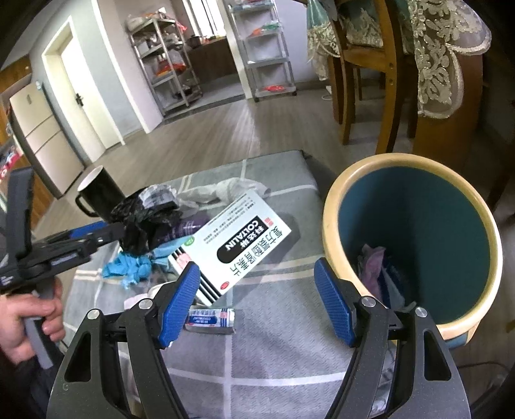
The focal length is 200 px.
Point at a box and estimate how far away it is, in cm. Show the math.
Location: (226, 249)
Edges: (207, 223), (249, 271)
Size in the image = √((249 - 207)² + (271 - 223)²) = 64 px
Actual size ≈ 6.9 cm
Depth = focal length · actual size / size in the image = 200 · 6.9 / 64 = 21.6 cm
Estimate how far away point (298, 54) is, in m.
1.165
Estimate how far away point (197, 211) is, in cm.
30.3
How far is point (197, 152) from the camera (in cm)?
99.8
